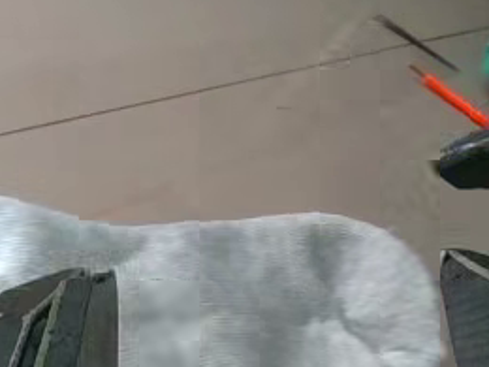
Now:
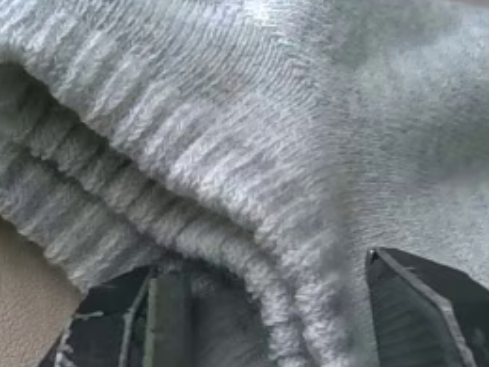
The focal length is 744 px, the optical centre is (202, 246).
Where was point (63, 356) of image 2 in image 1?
on the gripper
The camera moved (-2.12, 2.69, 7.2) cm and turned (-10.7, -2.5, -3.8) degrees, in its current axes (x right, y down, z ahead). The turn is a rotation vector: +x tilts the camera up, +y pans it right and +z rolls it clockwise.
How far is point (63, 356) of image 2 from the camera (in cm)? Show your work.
Match in image 1: it moves with the camera, so can't triangulate
Depth by eye ≈ 7.4 cm
